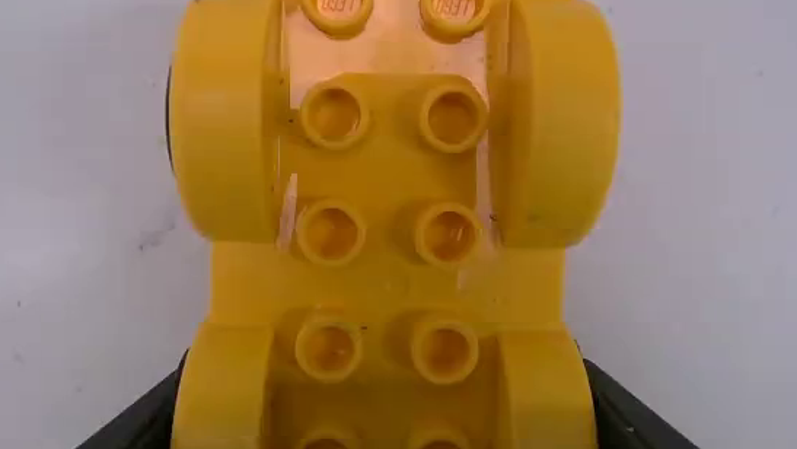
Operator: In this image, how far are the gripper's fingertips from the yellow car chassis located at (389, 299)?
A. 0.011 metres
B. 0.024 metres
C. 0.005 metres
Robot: B
